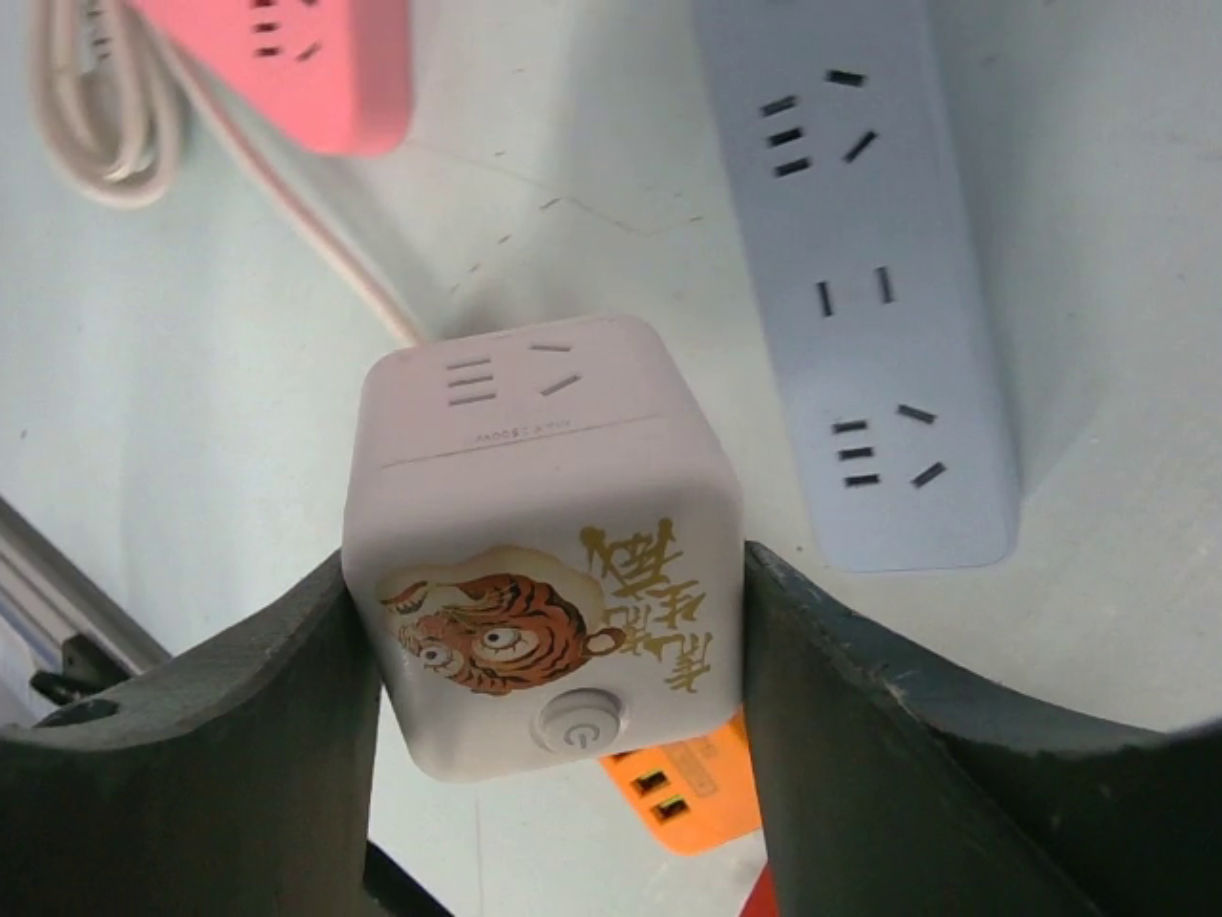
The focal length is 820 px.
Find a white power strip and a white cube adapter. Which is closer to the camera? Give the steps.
White power strip: at (821, 65), depth ≈ 16.5 cm
White cube adapter: at (541, 530), depth ≈ 11.2 cm
Depths: 11.2 < 16.5
Closer to the camera: white cube adapter
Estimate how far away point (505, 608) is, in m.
0.12
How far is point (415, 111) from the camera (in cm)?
25.4
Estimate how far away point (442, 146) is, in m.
0.25
